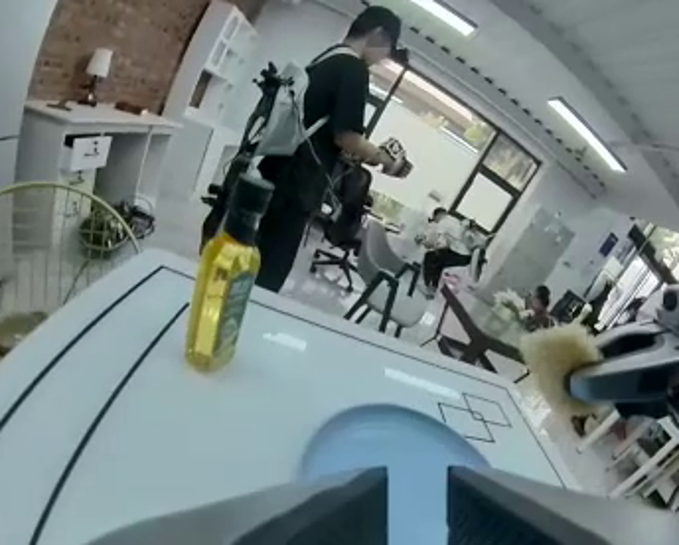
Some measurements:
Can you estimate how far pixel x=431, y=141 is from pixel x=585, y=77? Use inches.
~88.6in
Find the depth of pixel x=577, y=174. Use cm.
~375.8cm
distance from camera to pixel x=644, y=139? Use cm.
~204.5cm
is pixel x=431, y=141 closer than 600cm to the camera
yes
